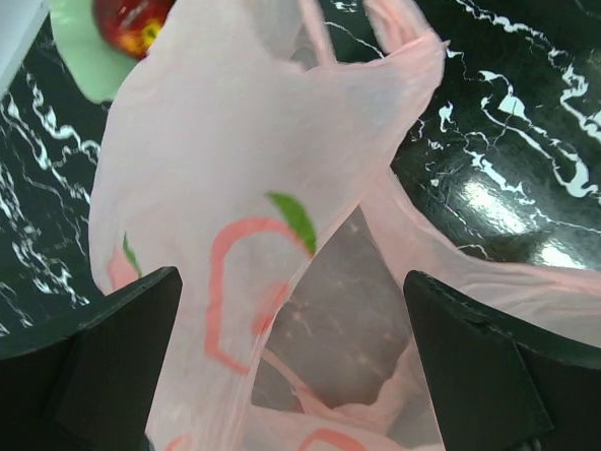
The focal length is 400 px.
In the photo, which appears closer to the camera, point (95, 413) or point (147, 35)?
point (95, 413)

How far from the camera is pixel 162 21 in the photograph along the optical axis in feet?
1.092

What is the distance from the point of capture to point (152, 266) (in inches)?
8.96

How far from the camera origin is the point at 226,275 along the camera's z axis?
0.199 m

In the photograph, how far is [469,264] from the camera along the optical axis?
0.743 ft

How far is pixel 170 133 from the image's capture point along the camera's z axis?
0.704 ft

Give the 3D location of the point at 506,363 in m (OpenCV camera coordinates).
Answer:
(0.040, 0.027, 0.076)

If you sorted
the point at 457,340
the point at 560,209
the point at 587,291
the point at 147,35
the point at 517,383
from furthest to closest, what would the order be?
the point at 147,35 > the point at 560,209 > the point at 587,291 > the point at 457,340 > the point at 517,383

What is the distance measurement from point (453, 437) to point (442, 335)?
25 millimetres

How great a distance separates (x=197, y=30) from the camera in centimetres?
19.4

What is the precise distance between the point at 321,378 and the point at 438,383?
273 mm

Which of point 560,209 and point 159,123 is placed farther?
point 560,209

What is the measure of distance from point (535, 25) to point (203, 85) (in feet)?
0.841

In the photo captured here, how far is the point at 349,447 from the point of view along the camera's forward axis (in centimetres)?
27.5

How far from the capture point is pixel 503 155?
0.306 meters

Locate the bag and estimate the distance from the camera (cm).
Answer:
[205,160], 20.2 cm

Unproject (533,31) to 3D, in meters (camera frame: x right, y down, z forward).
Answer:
(0.174, -0.145, 0.294)

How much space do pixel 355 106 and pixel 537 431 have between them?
0.141 m
